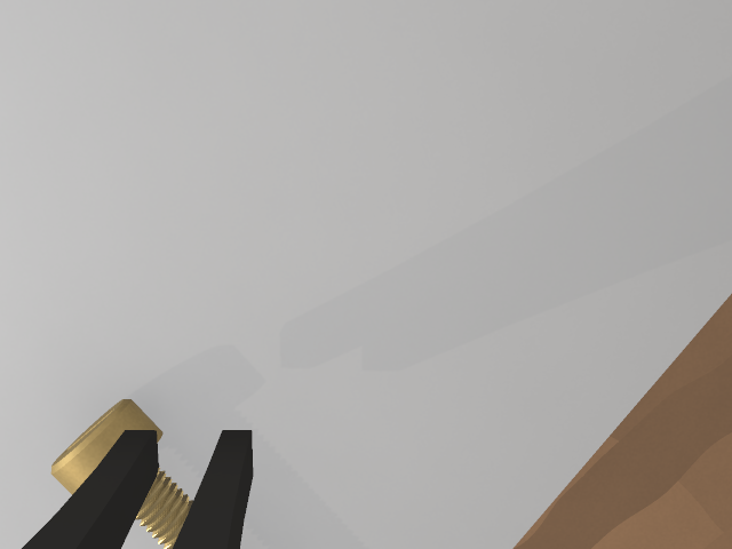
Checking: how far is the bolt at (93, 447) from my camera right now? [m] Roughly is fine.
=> 0.15 m
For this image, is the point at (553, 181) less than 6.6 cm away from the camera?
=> no
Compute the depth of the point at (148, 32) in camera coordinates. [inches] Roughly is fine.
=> 6 in
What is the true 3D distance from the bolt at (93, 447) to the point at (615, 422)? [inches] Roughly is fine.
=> 5 in
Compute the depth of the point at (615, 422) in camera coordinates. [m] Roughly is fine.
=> 0.17 m
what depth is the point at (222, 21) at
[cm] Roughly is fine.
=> 16 cm
